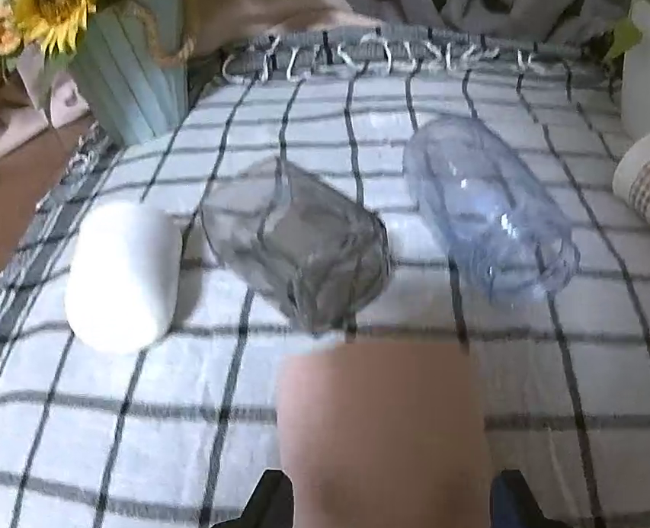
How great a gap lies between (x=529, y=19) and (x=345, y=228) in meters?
0.418

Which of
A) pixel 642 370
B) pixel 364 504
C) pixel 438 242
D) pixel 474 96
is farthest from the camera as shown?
pixel 474 96

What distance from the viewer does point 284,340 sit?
0.815ft

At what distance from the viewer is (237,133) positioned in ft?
1.441

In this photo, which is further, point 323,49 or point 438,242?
point 323,49

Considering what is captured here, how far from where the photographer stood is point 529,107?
1.450 feet

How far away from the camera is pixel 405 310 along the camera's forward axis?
254 mm

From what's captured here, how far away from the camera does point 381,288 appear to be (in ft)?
0.855

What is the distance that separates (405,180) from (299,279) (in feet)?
0.470

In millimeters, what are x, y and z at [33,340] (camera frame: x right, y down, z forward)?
(-203, 40, 276)

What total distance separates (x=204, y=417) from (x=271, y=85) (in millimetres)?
423

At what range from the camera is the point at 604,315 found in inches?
9.28

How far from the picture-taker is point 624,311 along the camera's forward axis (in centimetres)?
23.7

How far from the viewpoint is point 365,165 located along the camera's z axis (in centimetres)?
36.9

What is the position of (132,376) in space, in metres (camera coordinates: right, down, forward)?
(-0.110, 0.058, 0.243)

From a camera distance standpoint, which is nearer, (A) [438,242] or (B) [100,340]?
(B) [100,340]

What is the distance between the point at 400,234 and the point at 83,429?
8.88 inches

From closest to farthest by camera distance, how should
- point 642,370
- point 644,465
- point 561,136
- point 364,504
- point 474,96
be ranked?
point 364,504, point 644,465, point 642,370, point 561,136, point 474,96

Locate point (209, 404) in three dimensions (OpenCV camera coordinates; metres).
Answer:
(-0.060, 0.068, 0.224)

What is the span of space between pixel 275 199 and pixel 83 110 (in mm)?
512

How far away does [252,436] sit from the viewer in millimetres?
208

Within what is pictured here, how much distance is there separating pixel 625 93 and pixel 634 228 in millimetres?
197

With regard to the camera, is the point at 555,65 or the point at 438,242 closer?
the point at 438,242
